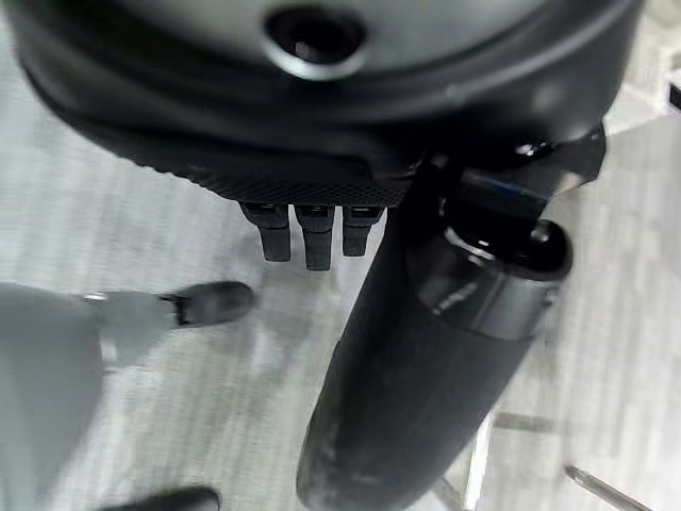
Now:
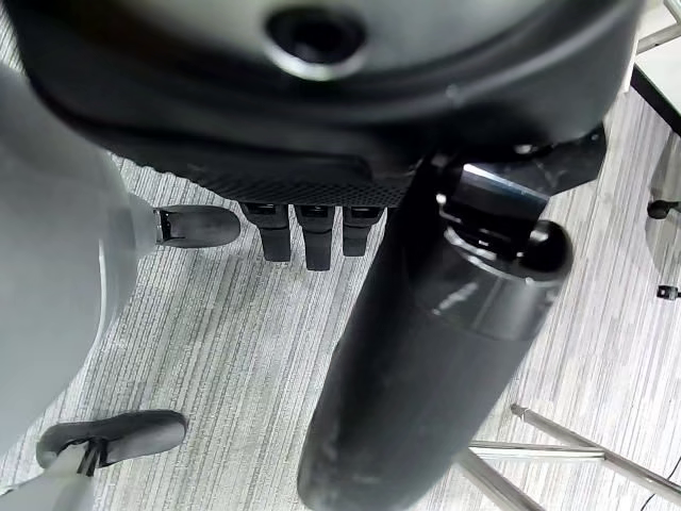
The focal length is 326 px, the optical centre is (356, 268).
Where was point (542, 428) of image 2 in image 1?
[599, 494]
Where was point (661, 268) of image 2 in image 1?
out of view
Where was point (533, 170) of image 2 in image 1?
on the gripper
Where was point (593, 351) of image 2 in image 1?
[656, 396]
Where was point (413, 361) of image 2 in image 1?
on the gripper
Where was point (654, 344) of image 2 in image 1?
out of view
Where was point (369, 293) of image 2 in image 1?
on the gripper
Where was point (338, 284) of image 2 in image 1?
hidden
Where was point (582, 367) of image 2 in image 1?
[645, 416]
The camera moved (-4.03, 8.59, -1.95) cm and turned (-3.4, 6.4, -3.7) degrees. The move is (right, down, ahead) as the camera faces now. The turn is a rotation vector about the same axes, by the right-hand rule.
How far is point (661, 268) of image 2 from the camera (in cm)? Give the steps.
In image 1: out of view, so can't triangulate
Depth ≈ 116.1 cm
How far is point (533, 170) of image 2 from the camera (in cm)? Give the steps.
In image 1: it moves with the camera, so can't triangulate
Depth ≈ 5.6 cm
